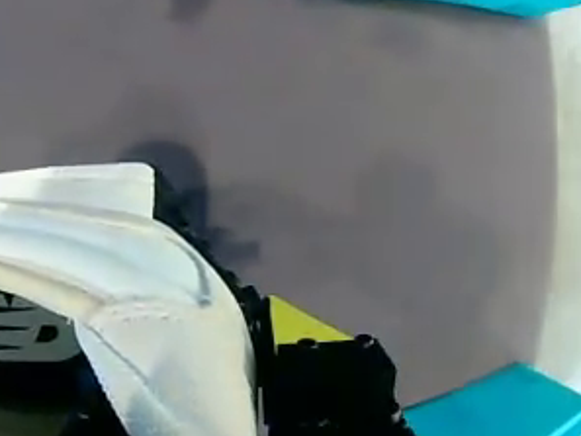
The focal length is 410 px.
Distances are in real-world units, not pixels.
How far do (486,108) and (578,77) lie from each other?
0.202 metres

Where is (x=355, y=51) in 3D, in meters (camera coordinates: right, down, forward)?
(0.055, -0.133, 0.314)

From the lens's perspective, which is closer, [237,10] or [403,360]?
[237,10]

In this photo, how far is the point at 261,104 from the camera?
297mm

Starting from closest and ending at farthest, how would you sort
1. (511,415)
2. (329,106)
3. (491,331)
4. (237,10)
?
(237,10), (329,106), (511,415), (491,331)

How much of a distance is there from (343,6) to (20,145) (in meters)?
0.276

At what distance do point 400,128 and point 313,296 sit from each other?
15.8cm

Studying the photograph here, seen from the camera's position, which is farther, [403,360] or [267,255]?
[403,360]

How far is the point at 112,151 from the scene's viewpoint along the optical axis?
0.886 ft

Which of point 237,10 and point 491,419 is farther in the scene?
point 491,419

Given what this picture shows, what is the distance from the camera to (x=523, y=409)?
0.360m

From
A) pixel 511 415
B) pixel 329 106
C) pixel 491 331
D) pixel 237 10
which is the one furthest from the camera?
pixel 491 331

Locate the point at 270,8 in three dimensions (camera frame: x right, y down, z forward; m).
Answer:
(-0.012, -0.159, 0.286)

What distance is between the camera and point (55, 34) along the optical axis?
0.240 meters

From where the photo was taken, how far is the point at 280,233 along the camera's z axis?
321mm

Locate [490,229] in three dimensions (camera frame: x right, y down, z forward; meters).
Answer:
(0.207, 0.019, 0.394)

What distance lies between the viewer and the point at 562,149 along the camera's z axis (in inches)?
16.59

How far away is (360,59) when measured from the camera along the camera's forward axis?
31.6 cm

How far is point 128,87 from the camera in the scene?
0.869ft

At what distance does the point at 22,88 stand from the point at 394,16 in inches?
12.16

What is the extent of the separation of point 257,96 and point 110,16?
0.126m

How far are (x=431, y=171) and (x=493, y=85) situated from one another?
12.0cm

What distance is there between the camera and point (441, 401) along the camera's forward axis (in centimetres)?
40.7
